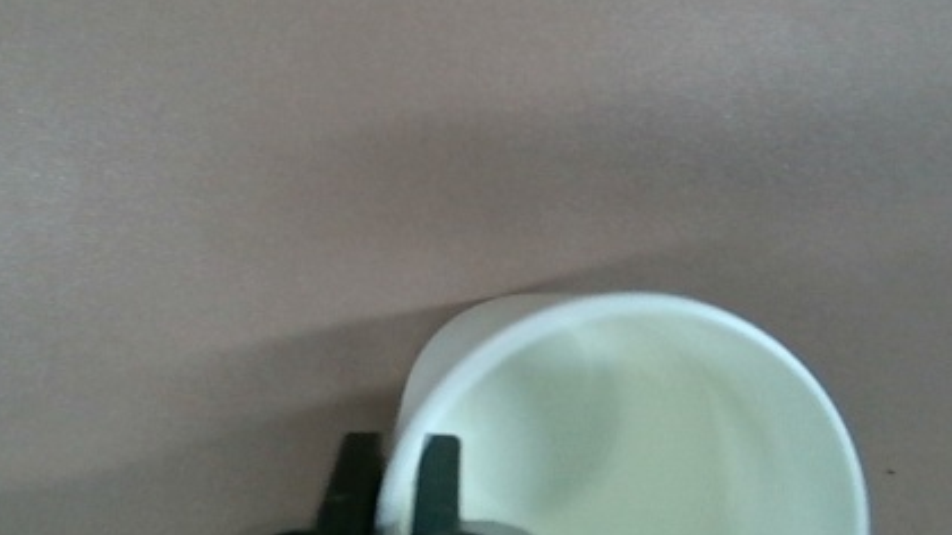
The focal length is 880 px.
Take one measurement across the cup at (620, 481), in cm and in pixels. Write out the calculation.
Real size ≈ 8.0 cm
Endpoints: (383, 484), (864, 479)
Size in the image = sqrt((864 - 383)^2 + (484 - 479)^2) = 481 px
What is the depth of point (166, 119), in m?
0.20
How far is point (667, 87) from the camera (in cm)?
21.9
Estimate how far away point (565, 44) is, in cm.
21.6
